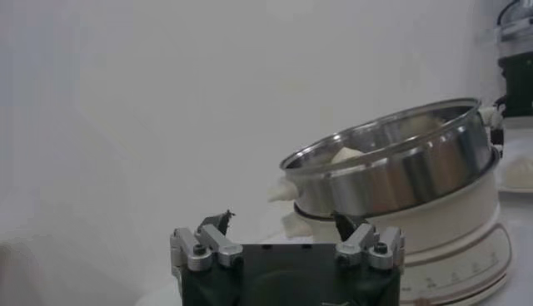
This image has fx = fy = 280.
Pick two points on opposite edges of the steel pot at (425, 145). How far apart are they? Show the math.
True size ≈ 23.1 cm
Edge pixels: (295, 194), (485, 134)
Apparent size = sqrt((485 - 295)^2 + (194 - 134)^2) = 199 px
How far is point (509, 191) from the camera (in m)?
0.506
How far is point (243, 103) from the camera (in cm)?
71.0
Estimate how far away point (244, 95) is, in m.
0.709
